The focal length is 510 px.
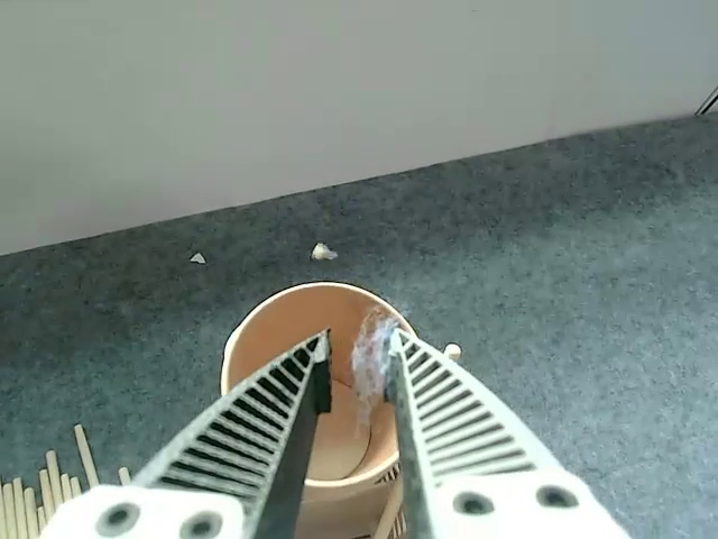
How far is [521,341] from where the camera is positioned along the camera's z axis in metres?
0.40

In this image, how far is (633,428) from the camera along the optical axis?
371mm

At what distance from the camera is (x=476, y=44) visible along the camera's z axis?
0.39m

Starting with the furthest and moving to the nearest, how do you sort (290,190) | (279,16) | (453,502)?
1. (290,190)
2. (279,16)
3. (453,502)

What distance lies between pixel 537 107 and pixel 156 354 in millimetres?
392

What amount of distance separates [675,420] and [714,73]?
368mm

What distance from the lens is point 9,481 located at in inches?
12.51

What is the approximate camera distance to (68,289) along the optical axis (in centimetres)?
39.1

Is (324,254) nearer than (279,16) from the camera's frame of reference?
No

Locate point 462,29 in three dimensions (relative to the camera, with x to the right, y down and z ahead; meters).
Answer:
(0.076, -0.174, 0.370)

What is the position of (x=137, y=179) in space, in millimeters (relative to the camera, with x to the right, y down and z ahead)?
(-168, -69, 387)

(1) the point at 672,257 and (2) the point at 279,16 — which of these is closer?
(2) the point at 279,16

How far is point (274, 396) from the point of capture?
0.11m

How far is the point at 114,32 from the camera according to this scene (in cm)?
29.2

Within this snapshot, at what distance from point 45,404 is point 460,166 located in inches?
15.58

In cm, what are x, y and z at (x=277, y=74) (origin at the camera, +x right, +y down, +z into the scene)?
(-5.5, -13.5, 35.2)

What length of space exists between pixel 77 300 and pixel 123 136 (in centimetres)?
13.1

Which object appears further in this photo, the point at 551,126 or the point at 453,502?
the point at 551,126

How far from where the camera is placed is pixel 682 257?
45.9cm

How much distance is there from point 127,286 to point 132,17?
0.648 feet

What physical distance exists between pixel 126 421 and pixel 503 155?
405mm

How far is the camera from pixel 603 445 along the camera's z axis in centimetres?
36.2

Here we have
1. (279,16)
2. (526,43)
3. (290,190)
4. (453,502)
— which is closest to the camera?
(453,502)
